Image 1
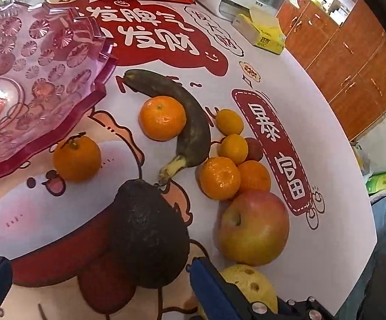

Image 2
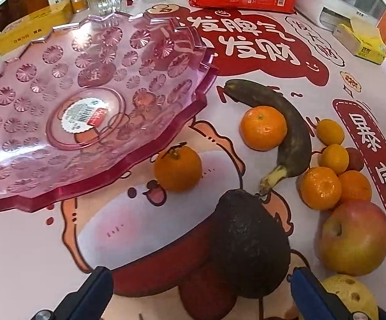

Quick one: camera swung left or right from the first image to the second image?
Left
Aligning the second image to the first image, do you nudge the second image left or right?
Left
